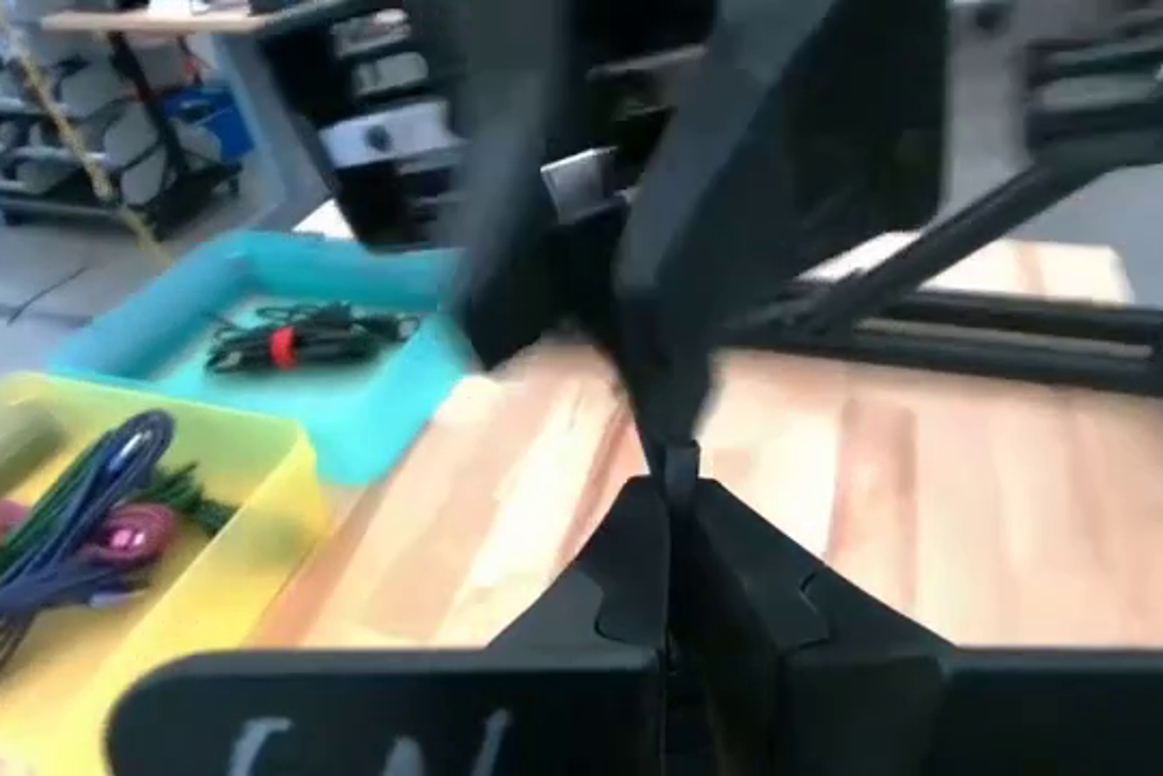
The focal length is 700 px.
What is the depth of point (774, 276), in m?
0.089
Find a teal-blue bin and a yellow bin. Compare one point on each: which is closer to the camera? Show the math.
Teal-blue bin: pixel (362, 406), depth: about 41.1 cm
Yellow bin: pixel (29, 723), depth: about 33.9 cm
Comparison: 33.9 < 41.1
Answer: yellow bin
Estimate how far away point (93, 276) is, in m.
2.570
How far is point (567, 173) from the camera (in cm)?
10.6
